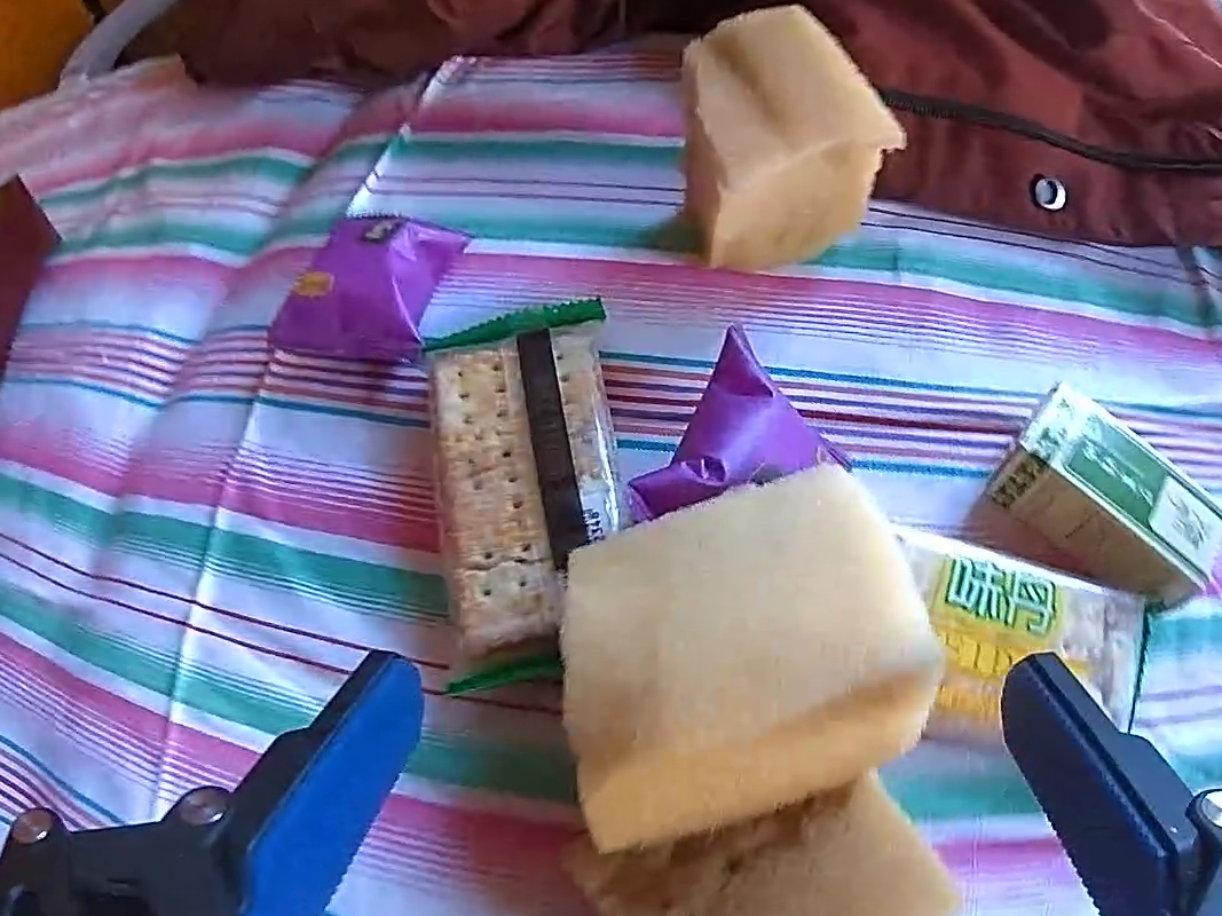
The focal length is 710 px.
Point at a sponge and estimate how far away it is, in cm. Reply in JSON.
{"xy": [749, 648], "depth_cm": 11.7}
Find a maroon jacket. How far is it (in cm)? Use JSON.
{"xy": [1042, 33], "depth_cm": 22.8}
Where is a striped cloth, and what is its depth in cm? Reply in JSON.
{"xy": [202, 519], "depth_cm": 18.3}
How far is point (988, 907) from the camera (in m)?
0.146
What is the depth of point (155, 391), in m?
0.214
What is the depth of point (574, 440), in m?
0.184
